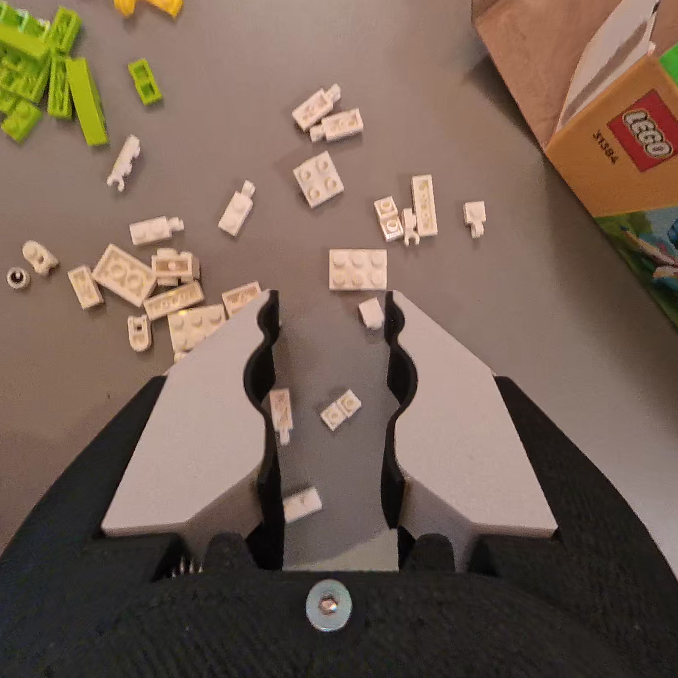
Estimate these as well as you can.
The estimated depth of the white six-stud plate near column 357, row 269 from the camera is 16.6 cm.
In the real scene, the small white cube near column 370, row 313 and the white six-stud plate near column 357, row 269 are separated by 2.0 cm, point to point.
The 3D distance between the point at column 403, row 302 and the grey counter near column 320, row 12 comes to 13.7 cm.
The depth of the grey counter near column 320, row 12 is 16.5 cm.
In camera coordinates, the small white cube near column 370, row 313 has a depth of 16.3 cm.
